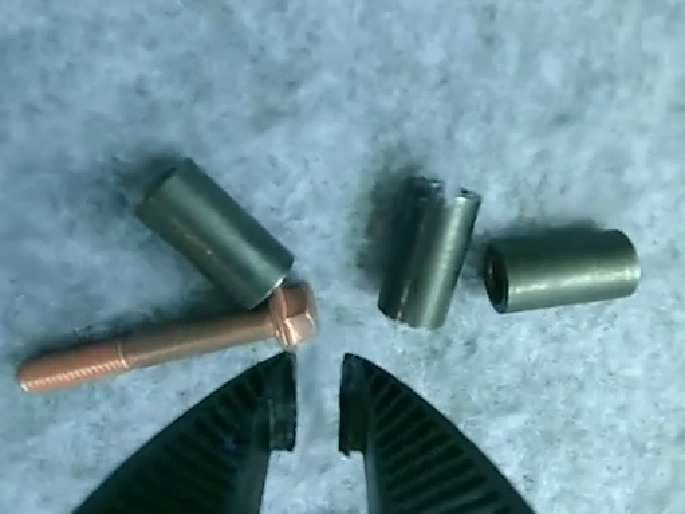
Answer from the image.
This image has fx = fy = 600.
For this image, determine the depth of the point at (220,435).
That's 10.3 cm.
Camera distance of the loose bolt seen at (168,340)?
Around 14.7 cm.
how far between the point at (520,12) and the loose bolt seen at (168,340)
Just about 11.3 cm.
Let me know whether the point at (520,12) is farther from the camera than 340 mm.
no
